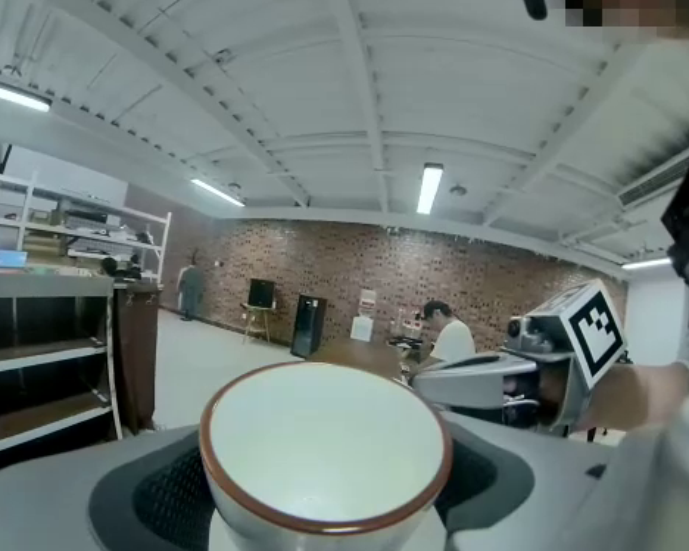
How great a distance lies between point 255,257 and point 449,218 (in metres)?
3.648

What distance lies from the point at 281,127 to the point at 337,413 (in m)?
2.854

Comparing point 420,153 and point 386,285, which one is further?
point 386,285

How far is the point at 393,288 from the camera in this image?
11.995ft

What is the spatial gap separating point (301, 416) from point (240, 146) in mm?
2985

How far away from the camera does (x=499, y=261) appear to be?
132.88 inches

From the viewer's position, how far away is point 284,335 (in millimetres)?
3940

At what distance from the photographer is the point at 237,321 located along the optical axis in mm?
4205

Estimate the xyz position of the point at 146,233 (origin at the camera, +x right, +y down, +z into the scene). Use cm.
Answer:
(-296.4, -76.8, 264.3)

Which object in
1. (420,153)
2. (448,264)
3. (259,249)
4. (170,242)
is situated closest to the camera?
(420,153)

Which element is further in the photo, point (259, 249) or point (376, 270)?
point (259, 249)

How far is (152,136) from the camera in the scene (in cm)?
214.3

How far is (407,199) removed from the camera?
364.5 cm

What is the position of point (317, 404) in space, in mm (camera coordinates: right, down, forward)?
(-11, 56, 86)

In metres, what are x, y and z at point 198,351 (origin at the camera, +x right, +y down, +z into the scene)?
(-2.125, 1.053, 2.666)

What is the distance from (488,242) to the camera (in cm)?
345.8

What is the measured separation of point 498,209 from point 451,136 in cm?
144.9

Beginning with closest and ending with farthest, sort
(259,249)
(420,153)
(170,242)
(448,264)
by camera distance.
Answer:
1. (420,153)
2. (448,264)
3. (259,249)
4. (170,242)

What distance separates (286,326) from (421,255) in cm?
270.3

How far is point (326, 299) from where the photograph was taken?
3.782m

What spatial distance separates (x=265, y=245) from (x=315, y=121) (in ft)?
8.834

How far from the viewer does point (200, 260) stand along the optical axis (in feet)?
15.135

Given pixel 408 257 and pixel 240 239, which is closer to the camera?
pixel 408 257
